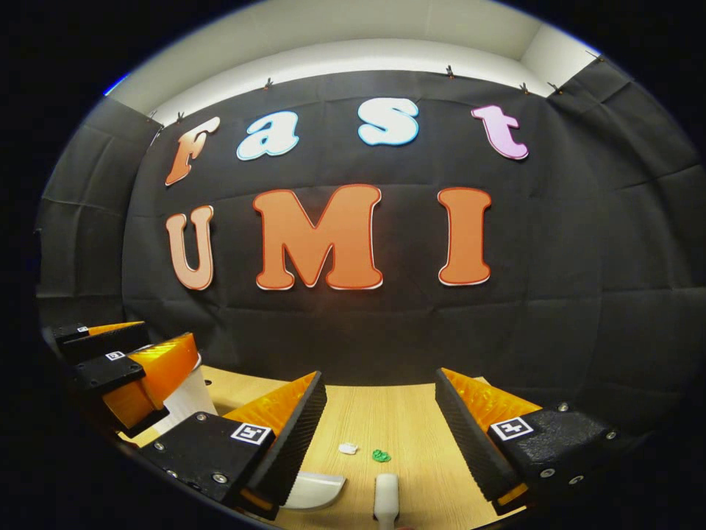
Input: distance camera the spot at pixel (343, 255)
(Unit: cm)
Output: 61.7 cm or so.
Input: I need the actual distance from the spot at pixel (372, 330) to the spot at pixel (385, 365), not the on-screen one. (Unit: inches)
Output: About 5.5 in apart.
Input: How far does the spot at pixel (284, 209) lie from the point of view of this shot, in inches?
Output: About 24.3 in from the camera.
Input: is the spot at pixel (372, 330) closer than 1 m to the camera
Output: Yes
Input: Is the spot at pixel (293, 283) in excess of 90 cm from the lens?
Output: No
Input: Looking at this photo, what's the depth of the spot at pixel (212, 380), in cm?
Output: Maybe 60.9 cm.
